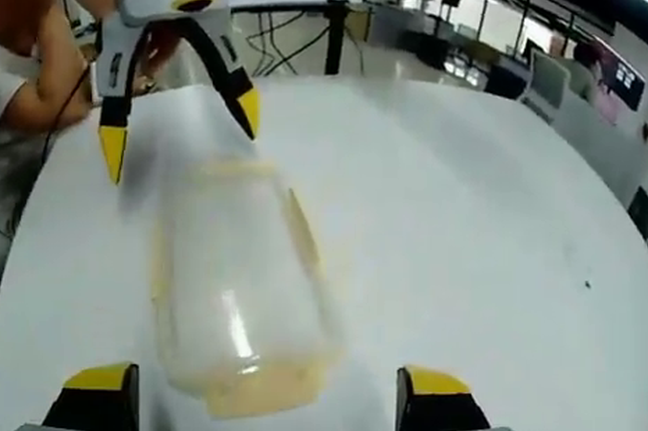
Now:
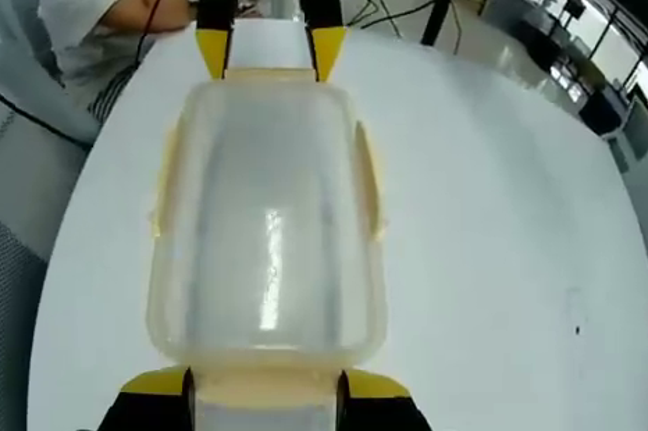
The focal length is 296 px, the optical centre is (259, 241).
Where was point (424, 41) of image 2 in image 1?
[329, 69]
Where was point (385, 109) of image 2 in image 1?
[317, 146]
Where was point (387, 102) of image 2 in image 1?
[316, 138]
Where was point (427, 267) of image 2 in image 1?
[430, 300]
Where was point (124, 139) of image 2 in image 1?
[36, 255]
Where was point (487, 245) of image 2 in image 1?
[476, 248]
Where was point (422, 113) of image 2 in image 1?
[355, 138]
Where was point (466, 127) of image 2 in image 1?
[403, 137]
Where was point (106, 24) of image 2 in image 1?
[6, 127]
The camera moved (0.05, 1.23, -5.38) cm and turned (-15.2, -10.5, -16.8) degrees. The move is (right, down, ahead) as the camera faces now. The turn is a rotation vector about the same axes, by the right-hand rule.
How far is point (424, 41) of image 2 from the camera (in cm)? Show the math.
Match in image 1: (329, 69)
Lens distortion: too large to triangulate
Depth ≈ 51.4 cm
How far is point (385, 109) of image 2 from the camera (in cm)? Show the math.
Match in image 1: (317, 146)
Lens distortion: too large to triangulate
Depth ≈ 30.0 cm
